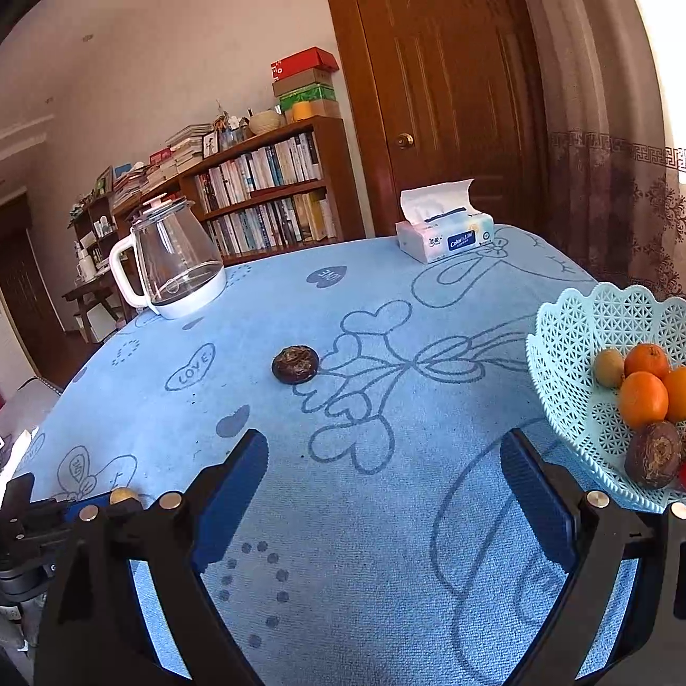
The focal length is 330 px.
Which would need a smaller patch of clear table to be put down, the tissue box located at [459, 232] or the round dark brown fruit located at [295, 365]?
The round dark brown fruit.
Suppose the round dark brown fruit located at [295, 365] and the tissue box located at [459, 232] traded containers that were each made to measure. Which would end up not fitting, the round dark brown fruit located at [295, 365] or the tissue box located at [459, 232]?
The tissue box.
